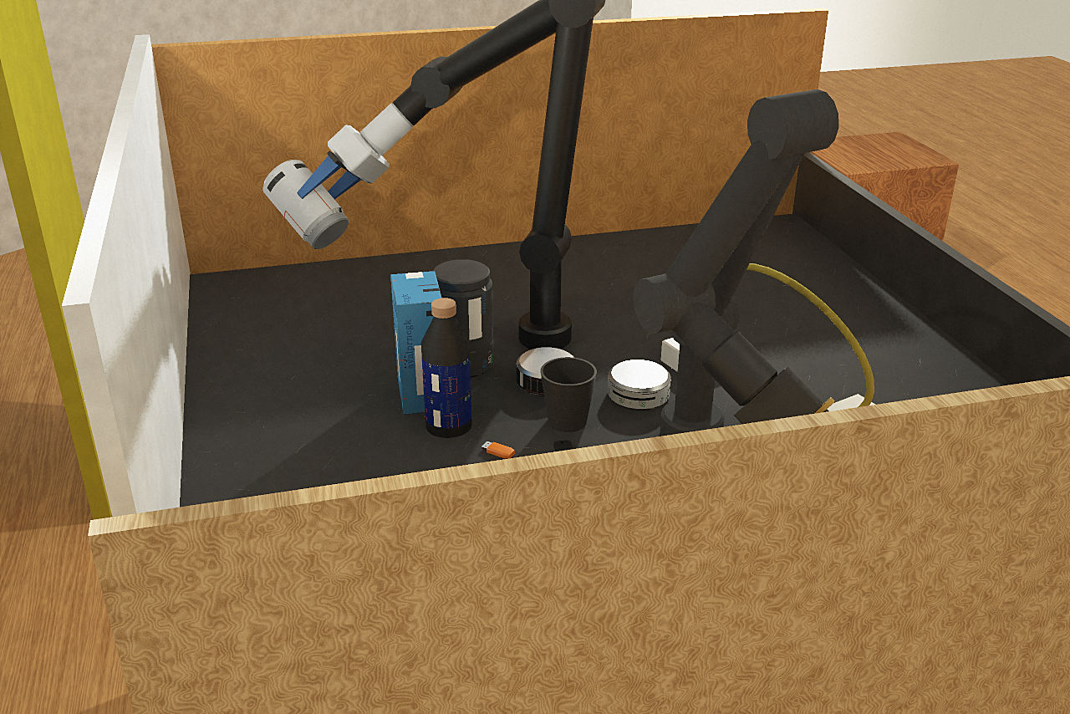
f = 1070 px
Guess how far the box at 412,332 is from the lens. Seen from the camera, the box at 412,332 lies at a depth of 1.37m.
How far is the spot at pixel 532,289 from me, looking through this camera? In camera coordinates, the spot at pixel 532,289 has a depth of 1.55m.
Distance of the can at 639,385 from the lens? The can at 639,385 has a depth from the camera of 1.43m.
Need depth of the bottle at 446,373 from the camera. Along the camera's viewing axis, the bottle at 446,373 is 1.33m out.
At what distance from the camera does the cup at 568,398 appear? The distance from the camera to the cup at 568,398 is 1.36m.
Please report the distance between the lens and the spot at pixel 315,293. Seen from the camera, the spot at pixel 315,293 lies at a depth of 1.74m.
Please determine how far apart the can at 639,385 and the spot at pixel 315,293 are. The real-world distance between the can at 639,385 and the spot at pixel 315,293 is approximately 0.61m.
